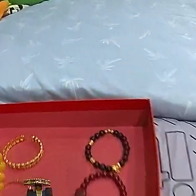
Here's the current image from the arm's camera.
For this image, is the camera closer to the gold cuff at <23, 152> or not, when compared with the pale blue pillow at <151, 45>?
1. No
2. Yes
2.
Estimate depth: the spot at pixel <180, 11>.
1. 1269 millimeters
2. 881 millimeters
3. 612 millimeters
3.
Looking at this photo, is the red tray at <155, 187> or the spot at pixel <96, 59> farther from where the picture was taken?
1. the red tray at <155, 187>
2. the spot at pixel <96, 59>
2.
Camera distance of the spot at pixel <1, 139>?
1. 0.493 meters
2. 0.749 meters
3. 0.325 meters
3.
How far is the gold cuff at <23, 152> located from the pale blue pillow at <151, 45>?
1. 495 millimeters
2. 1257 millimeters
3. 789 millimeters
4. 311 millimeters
4.
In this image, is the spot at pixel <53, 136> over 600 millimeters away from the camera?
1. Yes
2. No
2.
